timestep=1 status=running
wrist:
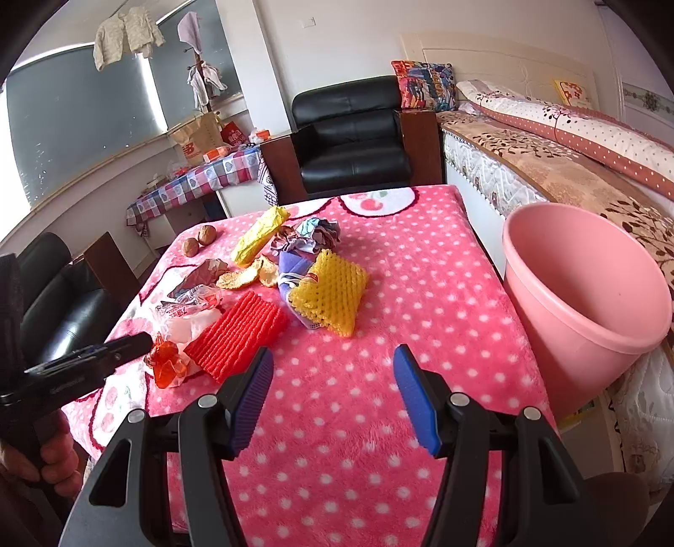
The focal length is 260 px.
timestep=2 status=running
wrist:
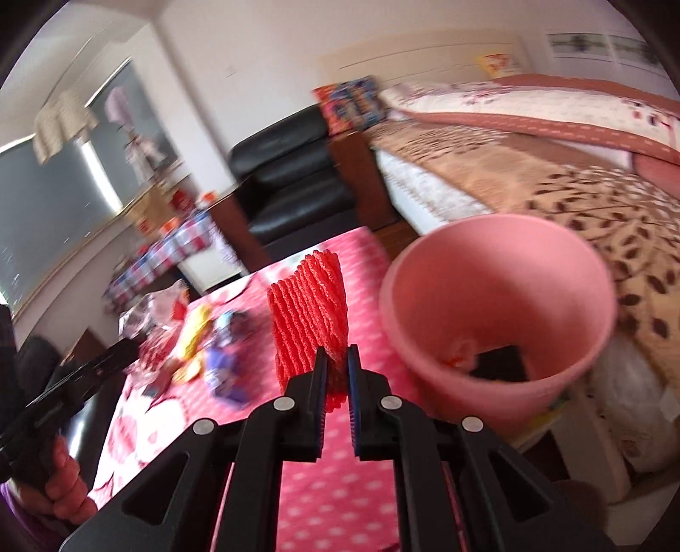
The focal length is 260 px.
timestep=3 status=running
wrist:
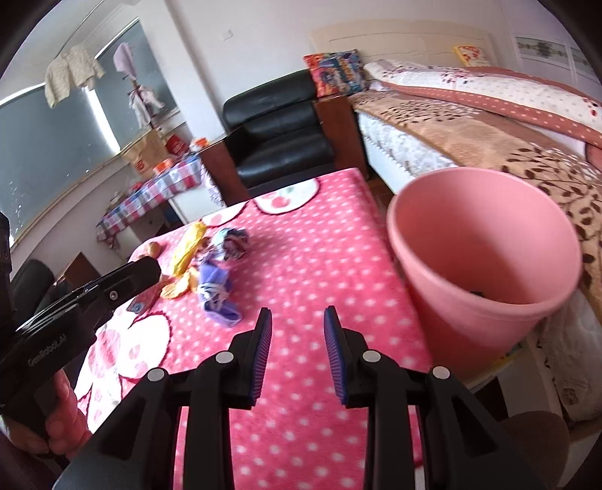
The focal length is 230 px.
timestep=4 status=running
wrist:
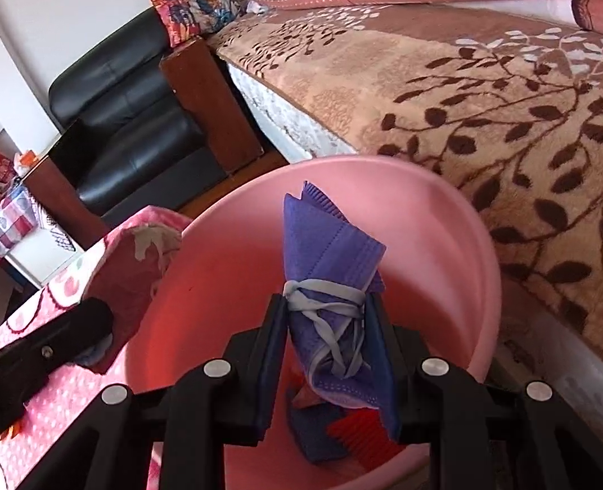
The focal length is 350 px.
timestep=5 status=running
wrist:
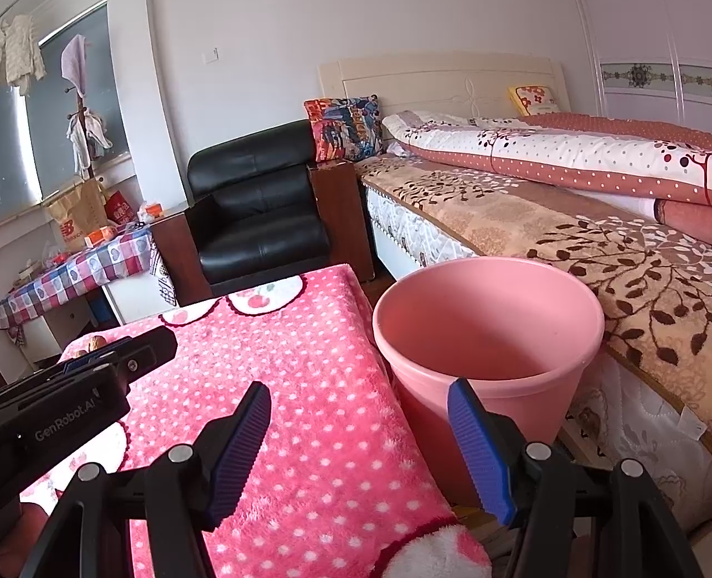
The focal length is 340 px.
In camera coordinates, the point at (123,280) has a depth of 1.36 metres.
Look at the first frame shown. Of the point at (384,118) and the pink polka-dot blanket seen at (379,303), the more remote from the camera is the point at (384,118).
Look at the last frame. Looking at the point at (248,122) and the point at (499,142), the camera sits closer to the point at (499,142).
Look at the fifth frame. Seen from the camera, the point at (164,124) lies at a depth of 1.60 metres.
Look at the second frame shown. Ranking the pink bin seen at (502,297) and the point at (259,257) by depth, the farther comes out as the point at (259,257).
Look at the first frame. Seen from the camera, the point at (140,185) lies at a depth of 1.59 metres.
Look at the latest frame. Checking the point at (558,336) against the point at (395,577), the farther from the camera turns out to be the point at (558,336).
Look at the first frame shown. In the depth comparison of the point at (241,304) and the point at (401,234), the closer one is the point at (241,304).
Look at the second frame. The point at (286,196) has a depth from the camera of 1.39 metres.
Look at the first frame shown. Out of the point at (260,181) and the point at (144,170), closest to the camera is the point at (260,181).
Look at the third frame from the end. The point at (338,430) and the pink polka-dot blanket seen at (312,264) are 0.17 metres apart.
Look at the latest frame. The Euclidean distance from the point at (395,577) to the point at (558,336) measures 0.31 metres.
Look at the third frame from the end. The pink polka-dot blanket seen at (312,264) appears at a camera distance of 0.26 metres.
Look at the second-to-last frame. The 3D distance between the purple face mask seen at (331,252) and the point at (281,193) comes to 0.14 metres.
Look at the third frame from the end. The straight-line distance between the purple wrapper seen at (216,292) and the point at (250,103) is 1.71 metres.
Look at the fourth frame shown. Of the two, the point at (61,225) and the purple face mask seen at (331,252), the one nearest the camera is the purple face mask seen at (331,252).
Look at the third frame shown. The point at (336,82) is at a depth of 1.24 metres.
